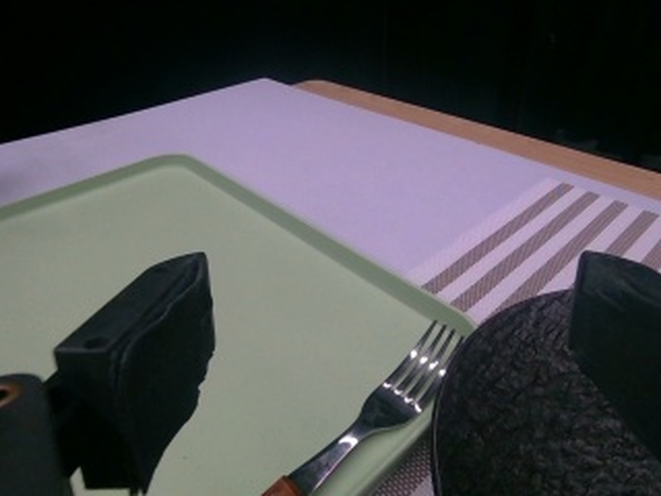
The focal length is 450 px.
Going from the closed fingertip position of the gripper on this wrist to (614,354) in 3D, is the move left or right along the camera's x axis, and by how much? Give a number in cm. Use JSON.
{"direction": "right", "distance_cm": 3.6}

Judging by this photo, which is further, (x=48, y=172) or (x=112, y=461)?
(x=48, y=172)

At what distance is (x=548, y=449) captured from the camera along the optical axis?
0.179m

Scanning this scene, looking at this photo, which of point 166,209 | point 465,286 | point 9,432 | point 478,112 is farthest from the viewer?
point 478,112

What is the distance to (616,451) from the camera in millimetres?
178

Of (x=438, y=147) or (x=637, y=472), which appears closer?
(x=637, y=472)

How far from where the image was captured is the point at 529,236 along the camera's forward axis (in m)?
0.325

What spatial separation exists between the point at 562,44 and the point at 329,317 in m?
1.646

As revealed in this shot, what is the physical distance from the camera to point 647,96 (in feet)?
4.781

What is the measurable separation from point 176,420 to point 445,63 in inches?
65.77

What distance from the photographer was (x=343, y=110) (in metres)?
0.582

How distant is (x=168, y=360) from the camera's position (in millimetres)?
74

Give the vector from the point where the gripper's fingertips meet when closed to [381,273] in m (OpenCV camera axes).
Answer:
(0.018, 0.010, 0.170)

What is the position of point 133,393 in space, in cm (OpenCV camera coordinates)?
(-2.8, 2.1, 6.5)

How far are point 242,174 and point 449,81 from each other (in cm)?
135.0

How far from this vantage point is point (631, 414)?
7.4 cm

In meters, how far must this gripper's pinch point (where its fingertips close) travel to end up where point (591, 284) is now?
0.046

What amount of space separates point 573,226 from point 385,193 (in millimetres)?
153

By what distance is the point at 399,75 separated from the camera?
158.5cm

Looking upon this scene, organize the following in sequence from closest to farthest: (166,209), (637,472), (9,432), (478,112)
(9,432) → (637,472) → (166,209) → (478,112)

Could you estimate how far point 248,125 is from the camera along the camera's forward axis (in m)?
0.556

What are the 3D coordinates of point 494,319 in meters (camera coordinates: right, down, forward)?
(0.085, 0.037, 0.227)

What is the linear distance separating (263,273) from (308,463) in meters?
0.141

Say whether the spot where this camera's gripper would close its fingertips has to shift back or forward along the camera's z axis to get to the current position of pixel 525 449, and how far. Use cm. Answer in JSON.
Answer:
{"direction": "forward", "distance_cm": 6.7}

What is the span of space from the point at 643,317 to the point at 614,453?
14.5 cm

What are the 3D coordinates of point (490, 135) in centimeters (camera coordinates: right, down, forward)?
(19.2, -13.5, 53.0)

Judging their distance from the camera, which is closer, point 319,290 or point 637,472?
point 637,472
